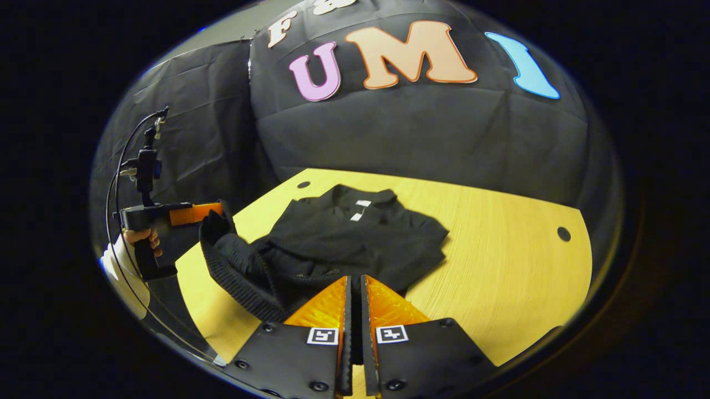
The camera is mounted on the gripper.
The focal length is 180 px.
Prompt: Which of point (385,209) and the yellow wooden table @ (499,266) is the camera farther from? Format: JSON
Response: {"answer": "point (385,209)"}

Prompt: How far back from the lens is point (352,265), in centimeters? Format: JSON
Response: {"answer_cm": 27.4}

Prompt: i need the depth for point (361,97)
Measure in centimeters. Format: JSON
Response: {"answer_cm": 49.3}

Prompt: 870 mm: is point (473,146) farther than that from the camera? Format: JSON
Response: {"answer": false}

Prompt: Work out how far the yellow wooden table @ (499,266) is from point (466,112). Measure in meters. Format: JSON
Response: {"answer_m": 0.448}

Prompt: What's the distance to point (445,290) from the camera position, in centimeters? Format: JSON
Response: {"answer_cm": 21.8}

